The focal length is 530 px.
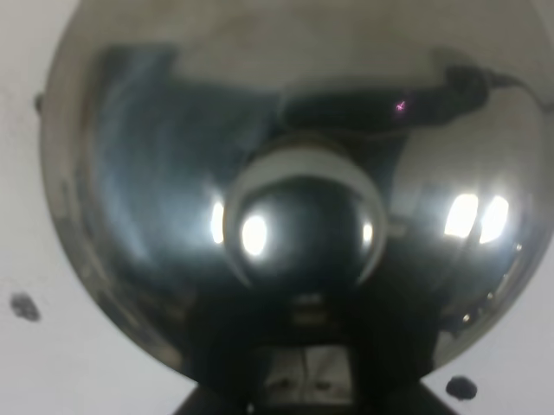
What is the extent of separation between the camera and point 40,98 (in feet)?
0.574

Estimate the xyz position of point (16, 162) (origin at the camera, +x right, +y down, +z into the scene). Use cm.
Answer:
(-8.9, -1.5, 18.1)

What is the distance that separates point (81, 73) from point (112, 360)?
104 millimetres

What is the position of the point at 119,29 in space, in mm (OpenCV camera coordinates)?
(-49, -55, 164)

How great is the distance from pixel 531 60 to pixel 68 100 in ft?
0.475

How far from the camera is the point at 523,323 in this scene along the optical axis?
18.2 cm

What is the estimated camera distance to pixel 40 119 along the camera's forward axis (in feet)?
0.575

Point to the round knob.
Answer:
(302,220)

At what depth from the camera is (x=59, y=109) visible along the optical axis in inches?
6.76

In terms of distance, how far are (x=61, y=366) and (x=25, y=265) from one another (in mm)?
41

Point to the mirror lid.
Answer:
(155, 155)

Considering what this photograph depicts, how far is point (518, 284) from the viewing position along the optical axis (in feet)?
0.581

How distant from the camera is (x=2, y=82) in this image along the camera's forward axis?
174 millimetres

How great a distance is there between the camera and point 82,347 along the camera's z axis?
0.198 m

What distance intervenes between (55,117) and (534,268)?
0.164 metres

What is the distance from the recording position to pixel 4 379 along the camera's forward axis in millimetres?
204
